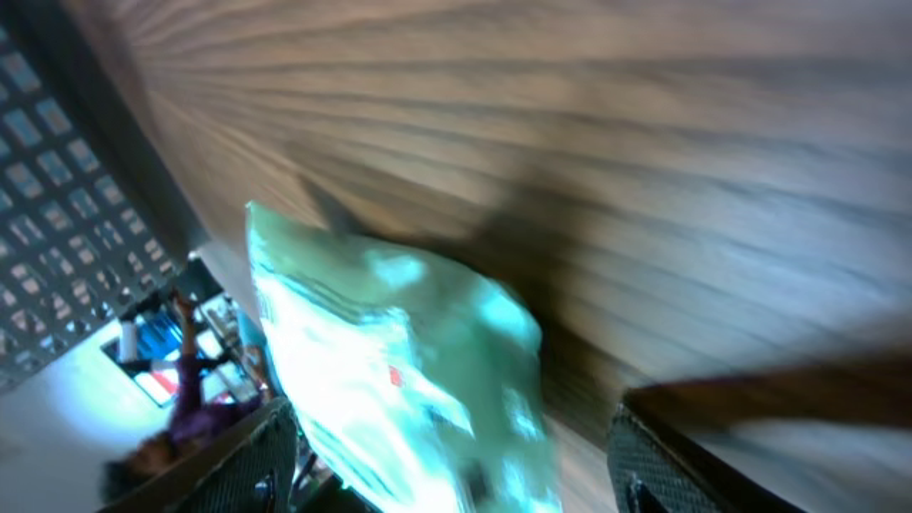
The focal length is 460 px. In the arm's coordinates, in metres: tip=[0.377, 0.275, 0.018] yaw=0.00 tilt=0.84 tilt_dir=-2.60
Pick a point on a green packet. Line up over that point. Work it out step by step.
Green packet: pixel (403, 337)
Spot straight below the gripper: (457, 417)
Offset right in the image ≈ -0.016 m
Offset up in the image ≈ 0.012 m
Image right, in the arm's axes = (cos(yaw), sin(yaw)) = (cos(0.00), sin(0.00)) = (1.000, 0.000)
Image up, in the arm's axes = (-sin(yaw), cos(yaw)) = (0.000, 1.000)
Move = offset right * image right + offset up * image up = -0.016 * (1.000, 0.000) + 0.012 * (0.000, 1.000) = (-0.016, 0.012) m
New position = tip + move = (0.377, 0.275) + (-0.016, 0.012) = (0.361, 0.287) m
Length of the move = sqrt((-0.016)^2 + 0.012^2) = 0.02000 m
Lined up before moving (within 0.02 m)? 0.02000 >= 0.02, so no
